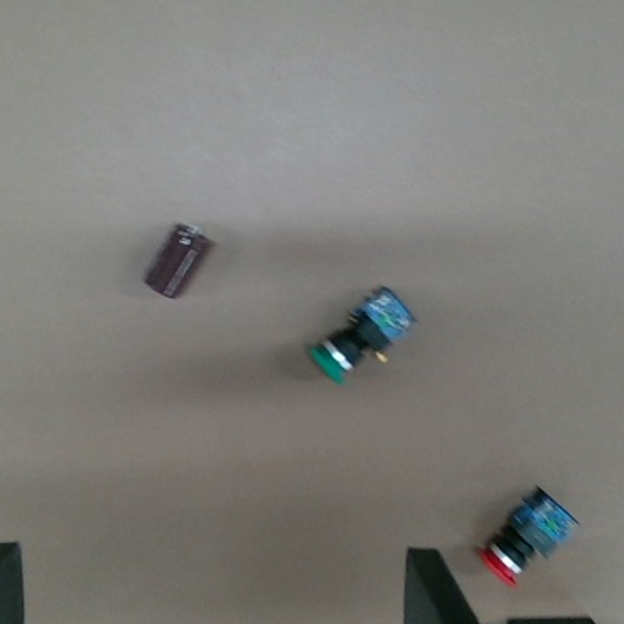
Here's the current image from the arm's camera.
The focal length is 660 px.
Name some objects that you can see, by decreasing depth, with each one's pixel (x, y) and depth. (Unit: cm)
blue and black cylinder: [538, 525]; 52.4 cm
blue and black cylinder: [381, 319]; 49.0 cm
dark brown cylinder: [177, 258]; 48.4 cm

